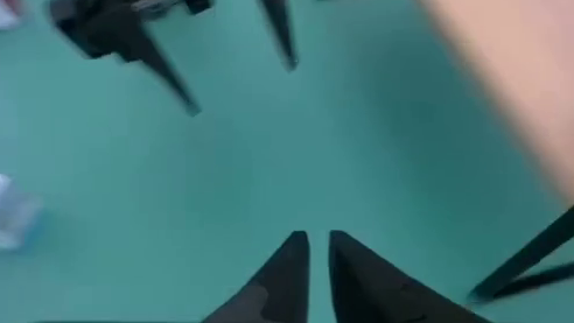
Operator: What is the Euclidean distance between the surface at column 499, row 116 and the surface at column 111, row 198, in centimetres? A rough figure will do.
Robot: 32cm
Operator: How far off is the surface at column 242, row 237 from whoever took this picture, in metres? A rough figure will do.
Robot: 0.32m
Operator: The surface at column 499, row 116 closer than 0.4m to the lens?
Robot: yes
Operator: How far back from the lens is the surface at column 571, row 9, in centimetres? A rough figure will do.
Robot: 24cm
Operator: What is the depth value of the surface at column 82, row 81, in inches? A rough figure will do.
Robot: 17in
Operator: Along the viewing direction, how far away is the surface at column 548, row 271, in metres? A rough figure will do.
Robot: 0.29m
